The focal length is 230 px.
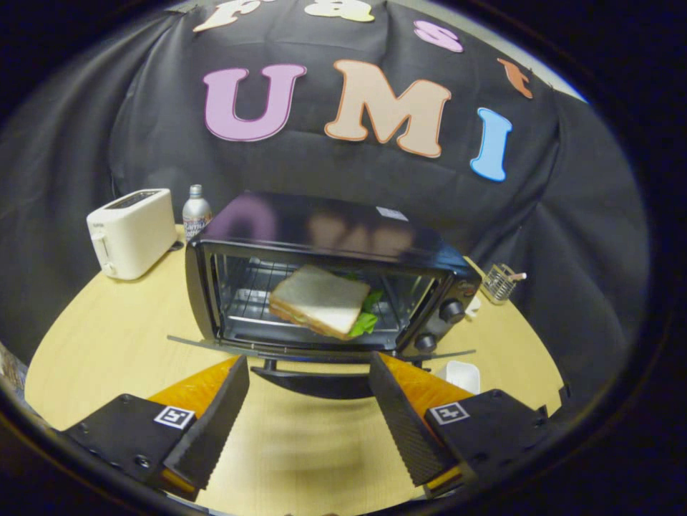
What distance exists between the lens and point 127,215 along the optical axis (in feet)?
0.907

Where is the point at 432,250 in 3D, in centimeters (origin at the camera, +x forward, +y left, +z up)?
(26.6, -10.7, 1.1)

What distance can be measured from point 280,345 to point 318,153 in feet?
1.822

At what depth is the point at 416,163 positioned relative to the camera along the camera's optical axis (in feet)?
2.049

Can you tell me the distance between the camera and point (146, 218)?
0.336 meters

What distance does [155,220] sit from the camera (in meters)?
0.371

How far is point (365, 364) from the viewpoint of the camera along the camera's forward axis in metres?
0.303

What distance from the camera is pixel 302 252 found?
19.8cm

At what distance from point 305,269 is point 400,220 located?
170mm

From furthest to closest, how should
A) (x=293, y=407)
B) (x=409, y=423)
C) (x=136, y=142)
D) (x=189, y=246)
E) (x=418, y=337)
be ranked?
(x=136, y=142)
(x=418, y=337)
(x=293, y=407)
(x=189, y=246)
(x=409, y=423)

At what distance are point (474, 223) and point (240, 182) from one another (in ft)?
2.632

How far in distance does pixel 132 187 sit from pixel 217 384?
0.868 meters

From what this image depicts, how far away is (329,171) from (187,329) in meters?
0.560

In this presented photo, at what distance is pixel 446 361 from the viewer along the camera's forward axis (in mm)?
335

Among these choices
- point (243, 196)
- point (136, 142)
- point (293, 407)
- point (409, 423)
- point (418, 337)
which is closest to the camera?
point (409, 423)

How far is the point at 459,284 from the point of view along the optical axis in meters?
0.235

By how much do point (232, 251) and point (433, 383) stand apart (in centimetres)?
18.8

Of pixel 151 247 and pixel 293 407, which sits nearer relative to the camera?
pixel 293 407

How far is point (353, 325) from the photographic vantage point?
0.244m

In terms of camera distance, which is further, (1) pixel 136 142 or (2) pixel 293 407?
(1) pixel 136 142

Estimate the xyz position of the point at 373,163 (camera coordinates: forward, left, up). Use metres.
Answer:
(0.616, -0.094, 0.308)

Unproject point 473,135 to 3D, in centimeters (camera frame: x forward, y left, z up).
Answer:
(57.7, -44.1, 45.5)
